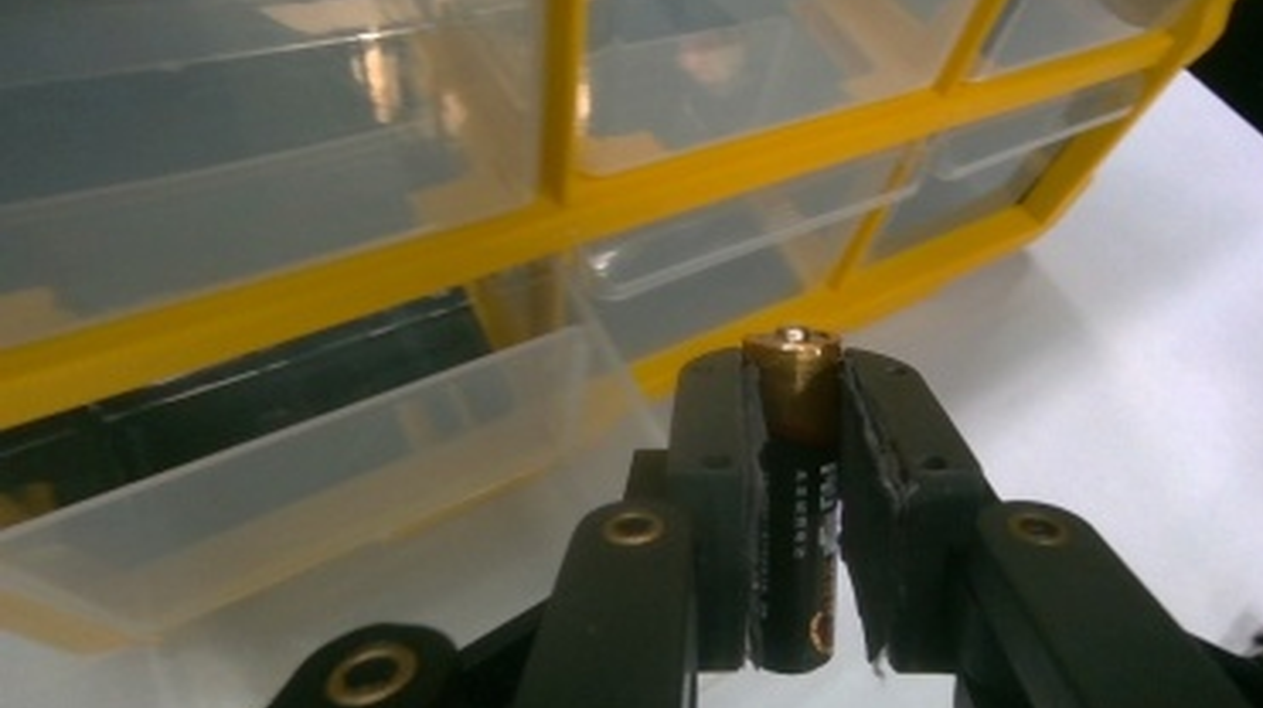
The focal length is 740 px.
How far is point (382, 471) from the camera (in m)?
0.177
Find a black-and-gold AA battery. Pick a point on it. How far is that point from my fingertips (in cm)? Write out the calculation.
Where the fingertips would meet: at (784, 417), depth ≈ 11.4 cm
Black-and-gold AA battery: at (794, 355), depth ≈ 8.9 cm
Forward = object depth - fingertip depth = 8.9 - 11.4 = -2.5 cm
Right of the fingertips ≈ -0.1 cm
Down from the fingertips ≈ -0.9 cm
Total distance = √(forward² + right² + down²) = √((-2.5)² + (-0.1)² + (-0.9)²) = 2.7 cm
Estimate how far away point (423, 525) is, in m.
0.236
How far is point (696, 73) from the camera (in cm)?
16.2
